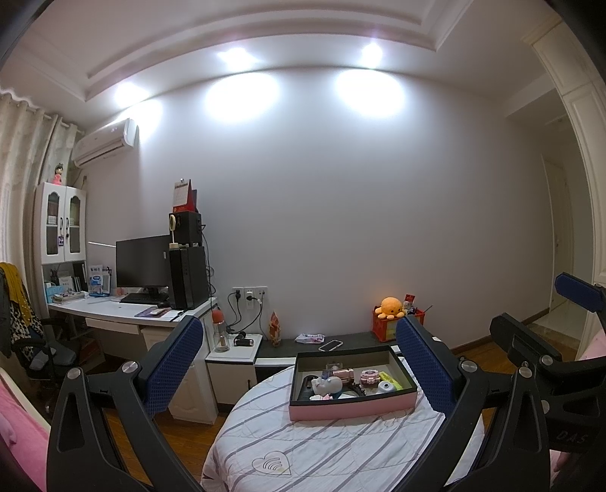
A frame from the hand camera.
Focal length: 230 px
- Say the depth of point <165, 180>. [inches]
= 60.0
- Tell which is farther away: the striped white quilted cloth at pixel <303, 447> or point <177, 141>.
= point <177, 141>
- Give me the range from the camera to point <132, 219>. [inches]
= 60.3
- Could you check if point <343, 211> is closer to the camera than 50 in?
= No
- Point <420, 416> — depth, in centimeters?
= 33.9
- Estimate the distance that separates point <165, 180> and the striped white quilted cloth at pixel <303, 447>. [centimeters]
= 181.4
